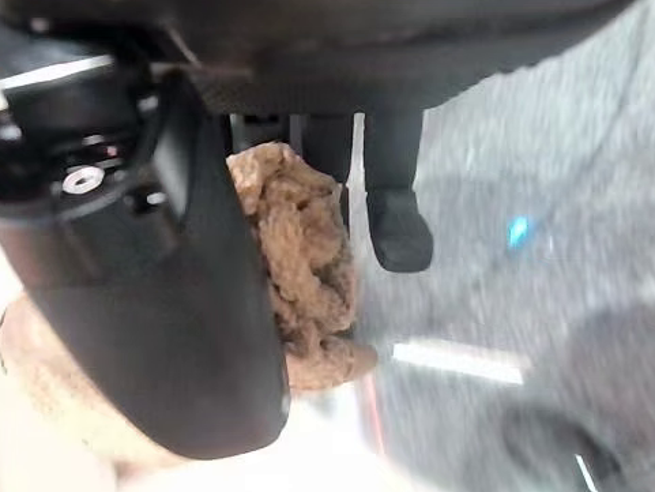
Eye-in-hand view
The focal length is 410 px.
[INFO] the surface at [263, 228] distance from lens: 0.094 m.
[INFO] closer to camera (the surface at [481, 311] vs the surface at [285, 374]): The surface at [285, 374].
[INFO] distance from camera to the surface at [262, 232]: 0.094 m.
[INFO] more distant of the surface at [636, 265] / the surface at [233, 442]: The surface at [636, 265].
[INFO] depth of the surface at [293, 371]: 0.101 m.
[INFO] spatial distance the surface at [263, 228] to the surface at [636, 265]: 0.463 m.
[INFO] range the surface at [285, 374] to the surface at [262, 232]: 0.032 m.
